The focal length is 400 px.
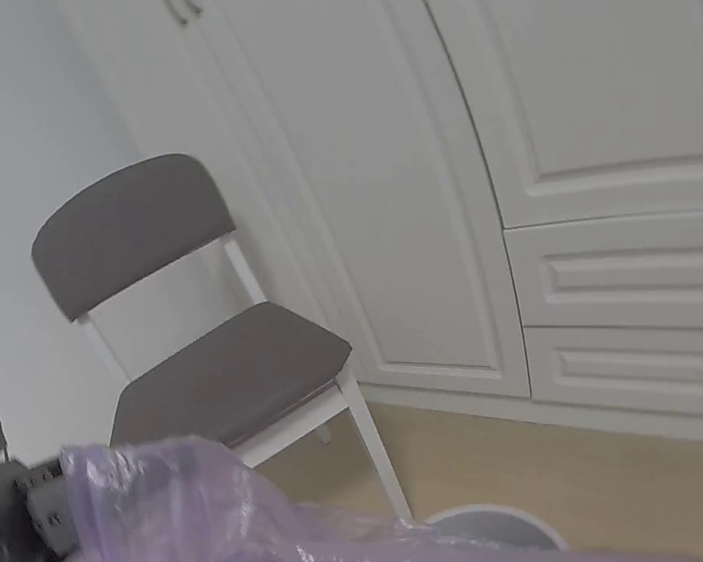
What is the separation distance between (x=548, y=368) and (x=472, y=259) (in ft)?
0.836

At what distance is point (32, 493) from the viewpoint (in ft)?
0.354

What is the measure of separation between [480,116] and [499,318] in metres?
0.351

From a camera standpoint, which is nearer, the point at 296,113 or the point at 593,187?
the point at 593,187

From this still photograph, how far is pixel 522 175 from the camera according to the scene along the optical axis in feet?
1.994

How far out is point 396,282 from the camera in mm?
832

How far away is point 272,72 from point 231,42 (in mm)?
104

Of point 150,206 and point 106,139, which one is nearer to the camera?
point 150,206

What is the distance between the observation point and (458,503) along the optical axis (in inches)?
28.33

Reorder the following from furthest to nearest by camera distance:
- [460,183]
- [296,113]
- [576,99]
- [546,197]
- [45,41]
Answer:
[45,41], [296,113], [460,183], [546,197], [576,99]

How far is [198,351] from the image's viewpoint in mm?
707

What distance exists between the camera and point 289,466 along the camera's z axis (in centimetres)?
96.4

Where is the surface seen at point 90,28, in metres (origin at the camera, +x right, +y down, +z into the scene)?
(-0.597, -0.670, 0.819)

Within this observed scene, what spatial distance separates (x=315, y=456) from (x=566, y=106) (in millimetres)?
897

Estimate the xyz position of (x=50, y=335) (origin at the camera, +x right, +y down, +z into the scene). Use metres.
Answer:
(-0.789, 0.115, 0.875)

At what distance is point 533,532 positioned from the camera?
410 mm

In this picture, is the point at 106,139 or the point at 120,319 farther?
the point at 120,319

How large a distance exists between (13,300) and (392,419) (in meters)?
1.036

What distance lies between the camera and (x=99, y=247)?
672mm

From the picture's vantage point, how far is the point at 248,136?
0.811 metres

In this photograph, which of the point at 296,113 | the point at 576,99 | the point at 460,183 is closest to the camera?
the point at 576,99

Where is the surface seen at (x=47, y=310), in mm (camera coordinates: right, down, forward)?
(-787, 46, 870)

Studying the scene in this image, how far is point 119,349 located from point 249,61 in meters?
0.873
